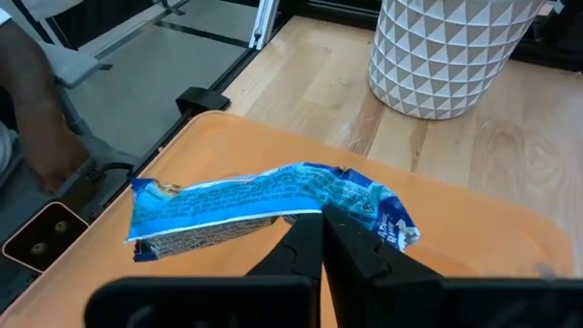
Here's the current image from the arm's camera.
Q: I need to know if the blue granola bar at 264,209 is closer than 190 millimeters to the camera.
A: Yep
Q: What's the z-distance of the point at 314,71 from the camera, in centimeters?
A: 38.5 centimeters
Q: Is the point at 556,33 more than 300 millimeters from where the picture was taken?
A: Yep
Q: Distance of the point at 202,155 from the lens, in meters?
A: 0.293 meters
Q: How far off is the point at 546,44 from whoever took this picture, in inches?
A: 14.7 inches
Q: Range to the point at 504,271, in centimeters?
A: 22.3 centimeters
